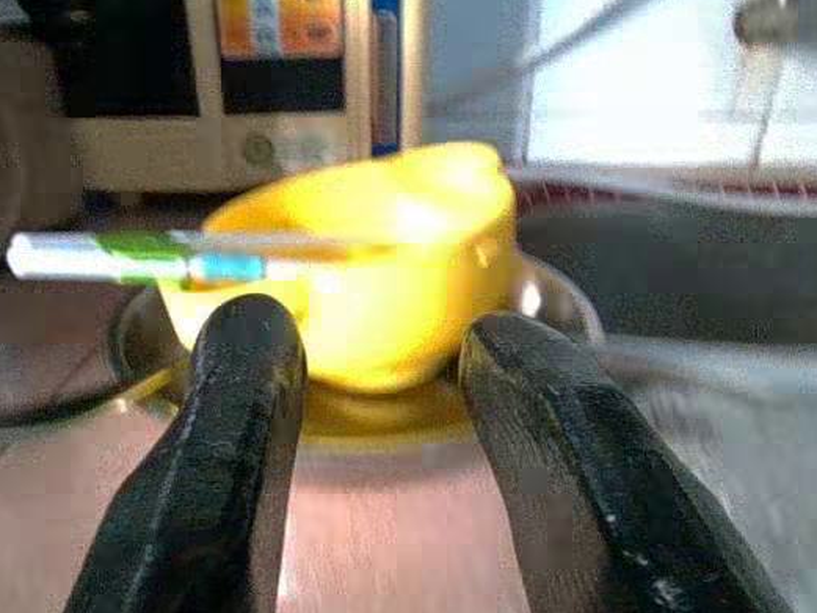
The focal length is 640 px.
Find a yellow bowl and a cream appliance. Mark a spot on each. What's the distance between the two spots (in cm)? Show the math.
Yellow bowl: pixel (383, 319), depth ~ 17.8 cm
Cream appliance: pixel (226, 66), depth ~ 34.9 cm
Difference in the image plane ~ 15.9 cm
Depth difference = 34.9 - 17.8 = 17.1 cm
Straight-line distance = sqrt(difference in the image plane**2 + depth difference**2) = sqrt(15.9**2 + 17.1**2) = 23.3 cm
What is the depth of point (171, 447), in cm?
6.6
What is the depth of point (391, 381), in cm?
19.9
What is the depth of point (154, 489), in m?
0.062
